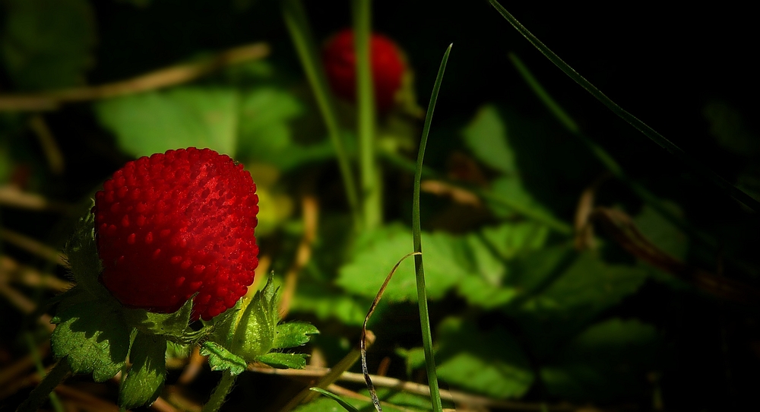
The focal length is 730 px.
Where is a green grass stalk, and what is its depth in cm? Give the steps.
Position in the image: (606, 155)
Endpoints: (509, 58), (714, 251)
Span in pixels = √((714 - 509)² + (251 - 58)²) = 282 px
Real span ≈ 2.7 cm
Depth = focal length × real span / span in pixels = 730 × 2.7 / 282 = 7.0 cm
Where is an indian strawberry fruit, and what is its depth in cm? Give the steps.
Position in the image: (178, 232)
Endpoints: (131, 305), (228, 156)
Span in pixels = √((228 - 131)² + (305 - 156)²) = 178 px
Real span ≈ 1.2 cm
Depth = focal length × real span / span in pixels = 730 × 1.2 / 178 = 4.9 cm
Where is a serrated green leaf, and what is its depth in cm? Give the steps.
Position in the image: (172, 120)
Endpoints: (99, 120), (236, 118)
Span in pixels = √((236 - 99)² + (120 - 118)²) = 137 px
Real span ≈ 1.5 cm
Depth = focal length × real span / span in pixels = 730 × 1.5 / 137 = 8.0 cm
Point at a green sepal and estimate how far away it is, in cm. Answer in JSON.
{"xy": [86, 258], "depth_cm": 4.6}
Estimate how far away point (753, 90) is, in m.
0.07
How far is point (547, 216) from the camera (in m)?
0.07
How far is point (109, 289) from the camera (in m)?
0.05
